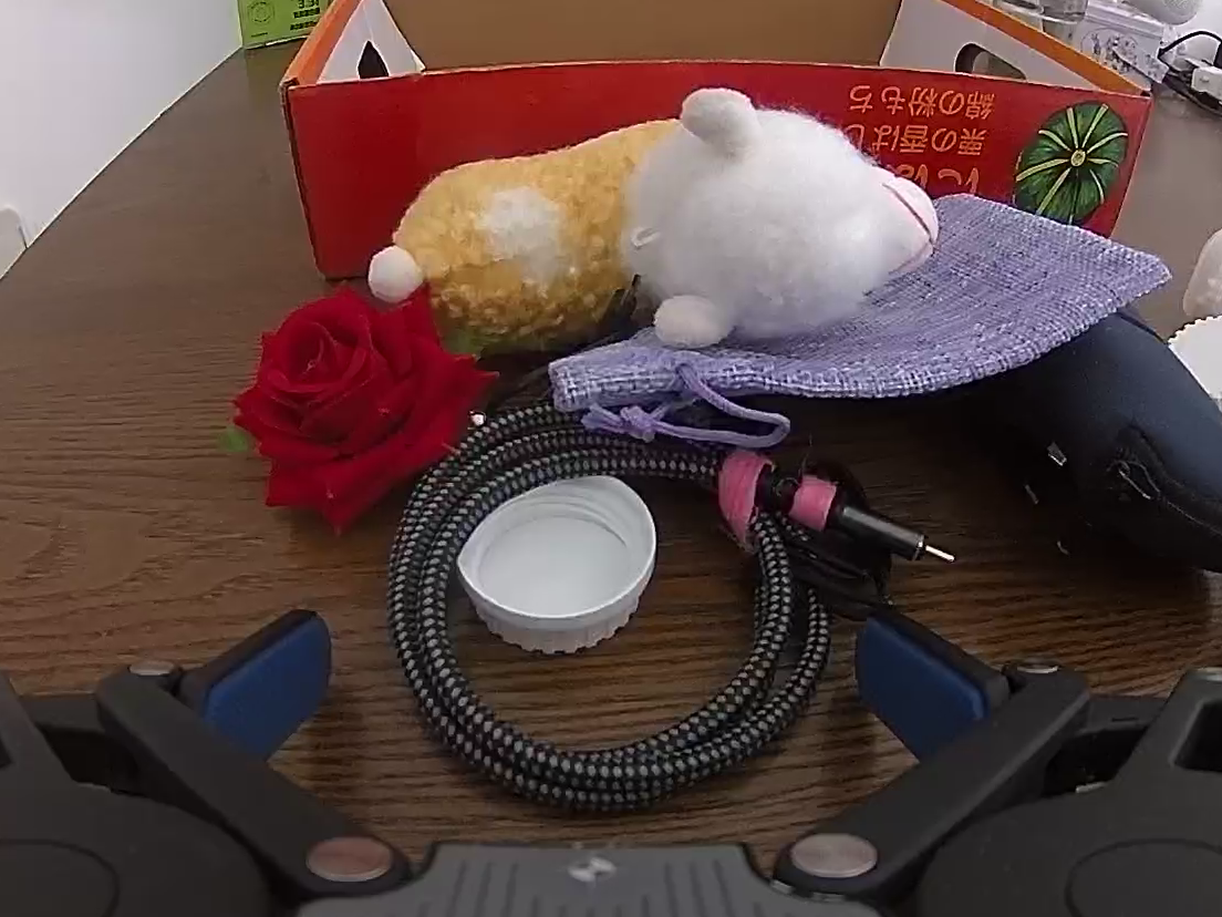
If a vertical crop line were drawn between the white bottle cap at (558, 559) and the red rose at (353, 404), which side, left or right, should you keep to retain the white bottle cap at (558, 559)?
right
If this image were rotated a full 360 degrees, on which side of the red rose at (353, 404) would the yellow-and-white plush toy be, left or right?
right
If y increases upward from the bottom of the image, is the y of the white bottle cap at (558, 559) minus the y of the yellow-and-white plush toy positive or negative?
negative
